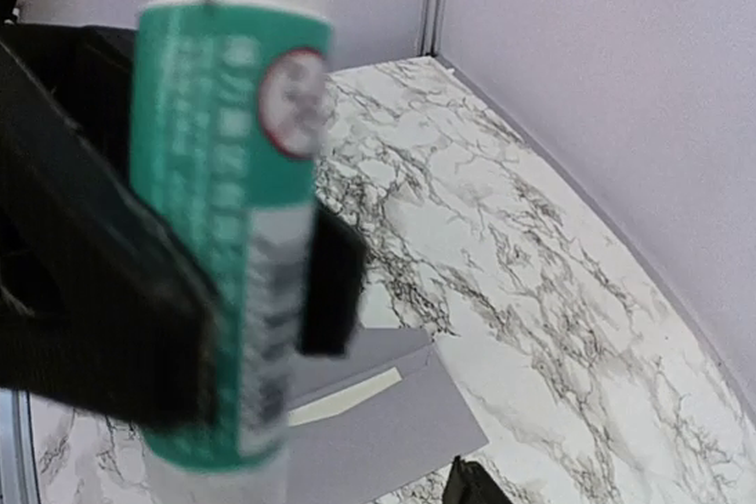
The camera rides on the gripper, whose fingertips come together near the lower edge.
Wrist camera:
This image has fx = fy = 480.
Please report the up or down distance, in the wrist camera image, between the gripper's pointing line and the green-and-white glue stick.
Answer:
Up: 8.8 centimeters.
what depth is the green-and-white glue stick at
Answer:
3.6 centimeters.
